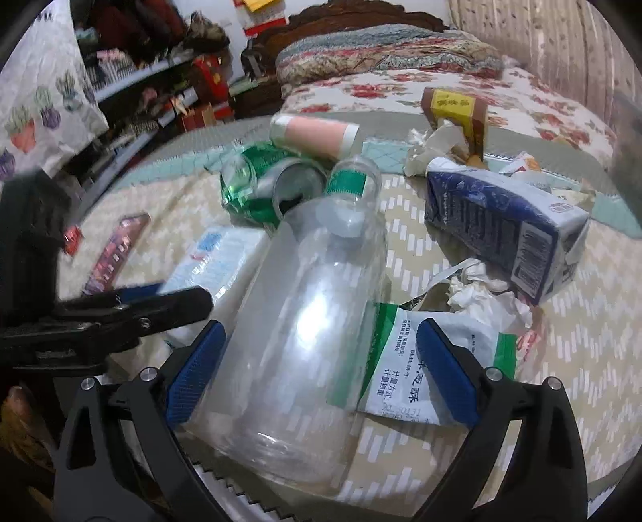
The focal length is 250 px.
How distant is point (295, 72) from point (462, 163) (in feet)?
4.01

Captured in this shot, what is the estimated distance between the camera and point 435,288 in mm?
128

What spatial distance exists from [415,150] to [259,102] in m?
1.77

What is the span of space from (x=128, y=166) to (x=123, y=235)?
0.99 metres

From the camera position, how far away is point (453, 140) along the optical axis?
17.5 centimetres

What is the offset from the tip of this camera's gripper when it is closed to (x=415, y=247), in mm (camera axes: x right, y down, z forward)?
(71, -44, 49)

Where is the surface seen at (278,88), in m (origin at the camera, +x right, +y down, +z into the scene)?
(-0.300, -1.211, 1.448)

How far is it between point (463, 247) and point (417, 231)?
39 millimetres

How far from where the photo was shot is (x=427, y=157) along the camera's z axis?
18.5 cm

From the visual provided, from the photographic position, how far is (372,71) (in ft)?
3.26

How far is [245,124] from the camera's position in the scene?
18.51 inches

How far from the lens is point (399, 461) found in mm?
93

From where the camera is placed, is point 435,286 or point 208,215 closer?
point 435,286

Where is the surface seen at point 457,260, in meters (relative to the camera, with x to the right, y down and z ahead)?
(0.101, 0.002, 0.163)

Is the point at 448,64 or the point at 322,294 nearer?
the point at 322,294

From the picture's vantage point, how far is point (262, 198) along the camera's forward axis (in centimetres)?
17.6

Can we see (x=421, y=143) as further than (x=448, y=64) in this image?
No

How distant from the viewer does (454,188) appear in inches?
5.59

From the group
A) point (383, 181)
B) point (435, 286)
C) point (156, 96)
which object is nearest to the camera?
point (435, 286)

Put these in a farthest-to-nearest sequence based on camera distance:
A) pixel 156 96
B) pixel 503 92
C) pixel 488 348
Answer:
pixel 156 96
pixel 503 92
pixel 488 348

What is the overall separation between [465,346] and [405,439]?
0.06 m

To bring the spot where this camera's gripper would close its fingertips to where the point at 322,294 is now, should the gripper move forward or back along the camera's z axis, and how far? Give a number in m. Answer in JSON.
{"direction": "back", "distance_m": 0.021}

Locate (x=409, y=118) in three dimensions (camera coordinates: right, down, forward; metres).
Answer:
(0.155, -0.243, 0.363)

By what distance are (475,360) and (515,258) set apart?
2.59 inches

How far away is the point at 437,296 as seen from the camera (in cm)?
12.9

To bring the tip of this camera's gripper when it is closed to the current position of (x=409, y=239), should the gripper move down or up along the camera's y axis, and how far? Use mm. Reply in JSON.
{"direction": "up", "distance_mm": 51}

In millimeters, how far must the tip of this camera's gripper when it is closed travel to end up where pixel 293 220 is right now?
60
